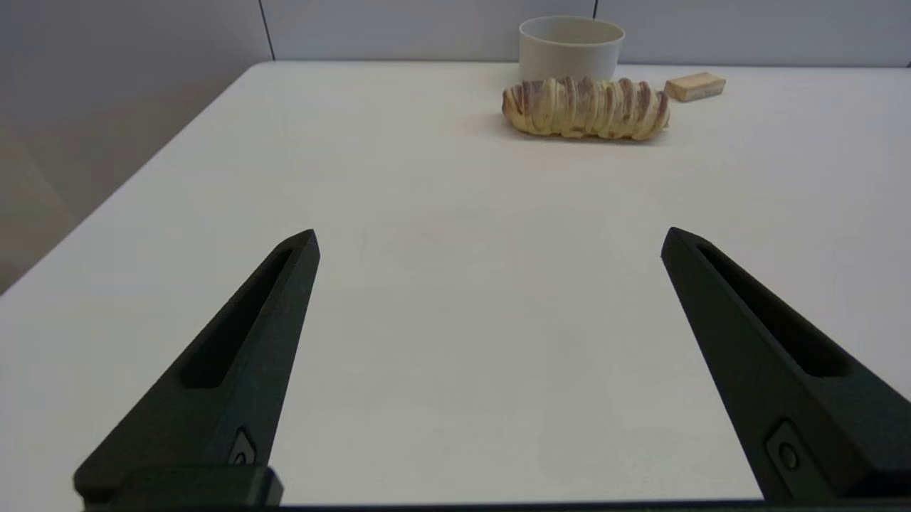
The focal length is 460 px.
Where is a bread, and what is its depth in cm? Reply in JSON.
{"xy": [606, 109], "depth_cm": 40.5}
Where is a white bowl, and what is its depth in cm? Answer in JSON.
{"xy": [549, 50], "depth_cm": 46.4}
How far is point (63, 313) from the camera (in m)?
0.262
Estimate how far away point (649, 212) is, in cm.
33.7
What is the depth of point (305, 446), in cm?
20.3
